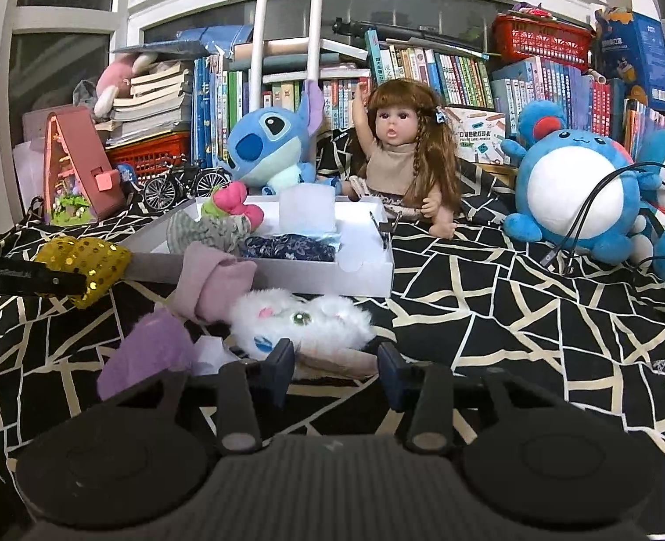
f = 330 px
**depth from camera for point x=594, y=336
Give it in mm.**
224

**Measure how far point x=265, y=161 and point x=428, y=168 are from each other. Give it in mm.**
245

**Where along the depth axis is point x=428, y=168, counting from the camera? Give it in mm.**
448

